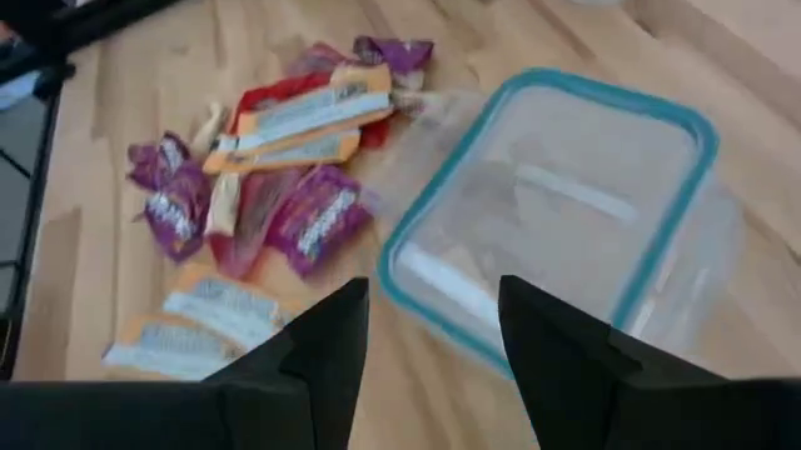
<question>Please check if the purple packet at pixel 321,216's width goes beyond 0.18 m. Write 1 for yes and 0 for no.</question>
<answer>0</answer>
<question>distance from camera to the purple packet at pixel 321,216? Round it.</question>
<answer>0.31 m</answer>
